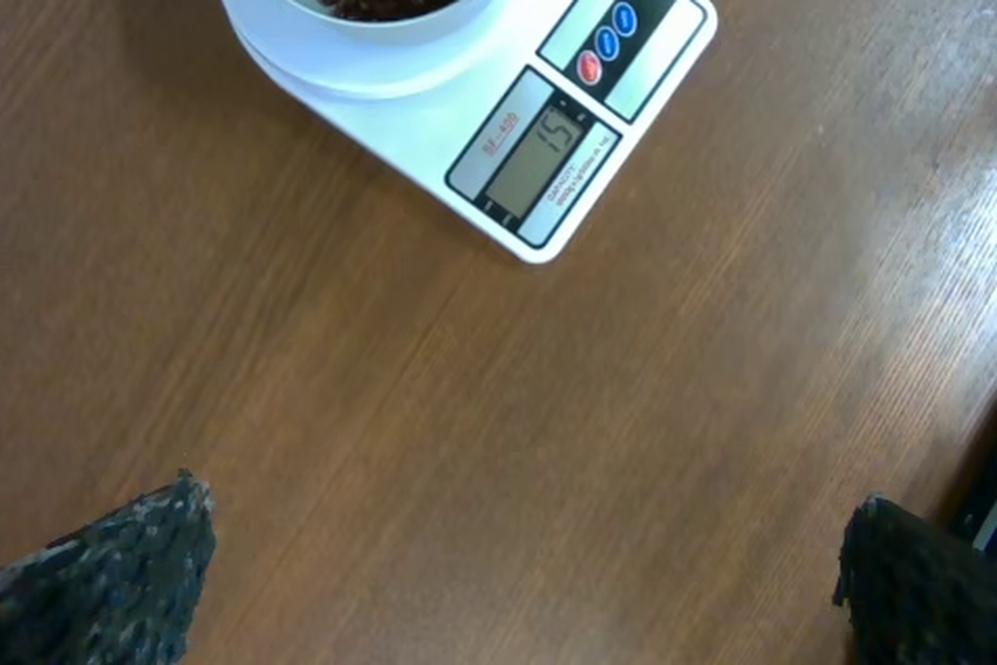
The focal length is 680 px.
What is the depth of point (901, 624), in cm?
8.5
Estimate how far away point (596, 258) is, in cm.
32.9
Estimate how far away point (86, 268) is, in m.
0.326
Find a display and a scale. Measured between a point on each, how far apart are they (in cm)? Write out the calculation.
Display: at (552, 134), depth ≈ 31.5 cm
Scale: at (506, 109), depth ≈ 31.2 cm
Gap across the image ≈ 2.4 cm
Depth gap = 31.5 - 31.2 = 0.3 cm
Straight-line distance = √(gap across the image² + depth gap²) = √(2.4² + 0.3²) = 2.4 cm
